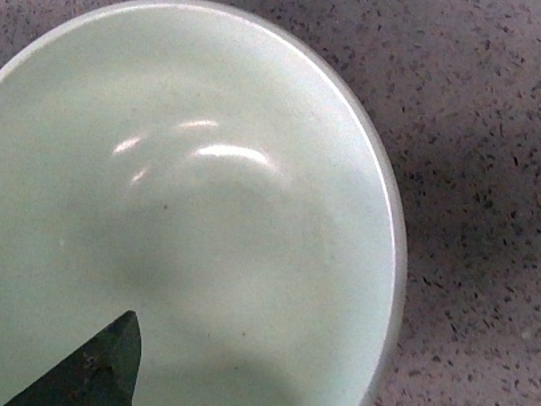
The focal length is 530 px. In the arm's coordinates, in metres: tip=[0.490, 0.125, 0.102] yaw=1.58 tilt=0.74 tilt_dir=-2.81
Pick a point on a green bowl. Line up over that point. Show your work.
Green bowl: at (165, 163)
Spot straight below the gripper: (357, 321)
Error right in the image ~ -0.073 m
Error up in the image ~ 0.050 m
Image right, in the arm's axes = (cos(yaw), sin(yaw)) = (cos(1.58), sin(1.58)) = (-0.009, 1.000)
Image up, in the arm's axes = (-sin(yaw), cos(yaw)) = (-1.000, -0.009)
Move = error right * image right + error up * image up = -0.073 * (-0.009, 1.000) + 0.050 * (-1.000, -0.009) = (-0.049, -0.073) m
New position = tip + move = (0.490, 0.125) + (-0.049, -0.073) = (0.441, 0.052) m
Distance to move = sqrt((-0.049)**2 + (-0.073)**2) = 0.088 m
Lined up to begin with (within 0.02 m)? 0.088 >= 0.02, so no
